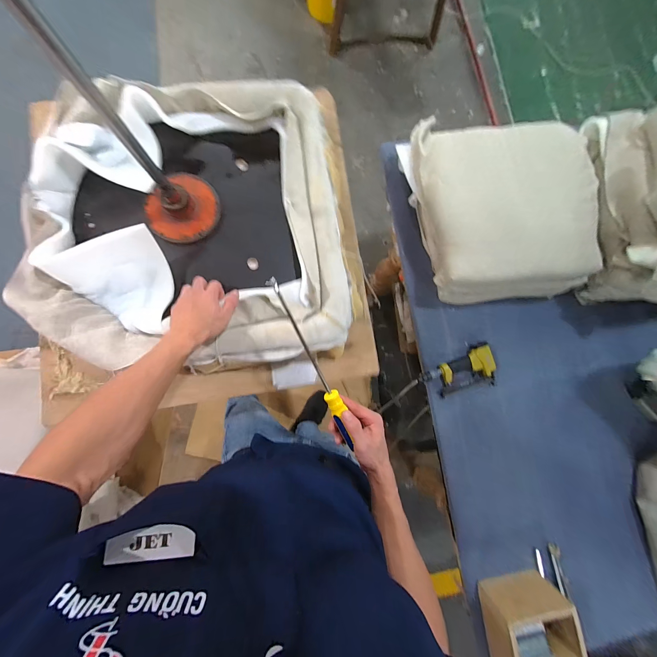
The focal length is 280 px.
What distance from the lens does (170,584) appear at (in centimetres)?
17.8

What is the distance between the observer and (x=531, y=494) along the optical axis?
916 millimetres

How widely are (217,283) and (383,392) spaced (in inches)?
51.73

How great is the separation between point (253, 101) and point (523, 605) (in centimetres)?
140.1

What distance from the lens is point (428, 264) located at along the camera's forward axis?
3.102 feet

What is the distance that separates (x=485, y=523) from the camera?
0.896 metres

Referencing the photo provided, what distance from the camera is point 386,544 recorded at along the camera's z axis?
399 millimetres

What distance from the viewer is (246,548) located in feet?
0.705

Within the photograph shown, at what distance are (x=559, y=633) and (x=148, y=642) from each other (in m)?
1.095

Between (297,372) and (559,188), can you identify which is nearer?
(297,372)

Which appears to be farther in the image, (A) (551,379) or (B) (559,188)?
(A) (551,379)

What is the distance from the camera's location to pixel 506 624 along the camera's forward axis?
715 mm

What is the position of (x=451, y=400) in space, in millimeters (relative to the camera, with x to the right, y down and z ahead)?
(397, 231, 891)

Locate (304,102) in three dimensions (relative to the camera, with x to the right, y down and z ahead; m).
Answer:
(-0.051, -0.481, 0.590)

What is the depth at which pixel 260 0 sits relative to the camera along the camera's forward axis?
5.660 feet

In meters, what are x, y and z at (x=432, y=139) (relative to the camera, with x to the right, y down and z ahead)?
(0.311, -0.567, 0.832)

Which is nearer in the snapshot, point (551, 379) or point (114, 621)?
point (114, 621)

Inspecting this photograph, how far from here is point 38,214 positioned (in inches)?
19.00

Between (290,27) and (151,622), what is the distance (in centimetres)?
268.8

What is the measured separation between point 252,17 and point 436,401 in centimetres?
248.8

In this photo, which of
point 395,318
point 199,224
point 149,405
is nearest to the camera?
point 149,405

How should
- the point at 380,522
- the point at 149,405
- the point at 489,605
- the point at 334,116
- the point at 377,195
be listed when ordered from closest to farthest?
the point at 149,405 → the point at 380,522 → the point at 334,116 → the point at 489,605 → the point at 377,195

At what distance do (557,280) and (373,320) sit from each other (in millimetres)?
918
